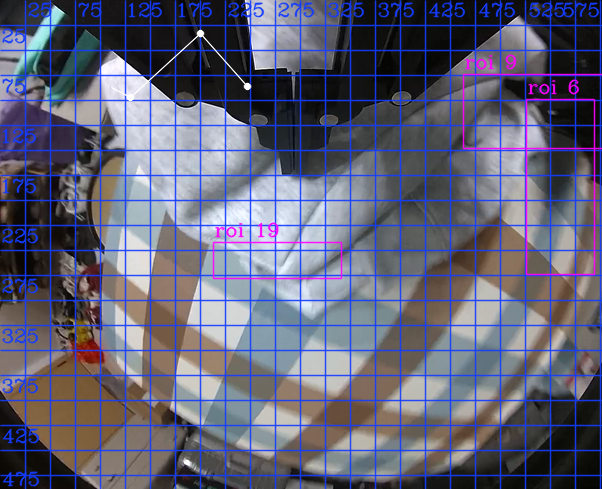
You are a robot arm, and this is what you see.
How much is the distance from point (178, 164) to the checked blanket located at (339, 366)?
~228 millimeters
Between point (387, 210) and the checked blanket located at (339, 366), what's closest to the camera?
point (387, 210)
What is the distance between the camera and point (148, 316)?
~235 millimeters
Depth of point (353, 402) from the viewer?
~220 millimeters
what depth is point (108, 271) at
~234 millimeters
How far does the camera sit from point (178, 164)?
~146 millimeters
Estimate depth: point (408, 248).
~156 millimeters
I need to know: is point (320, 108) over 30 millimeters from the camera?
yes
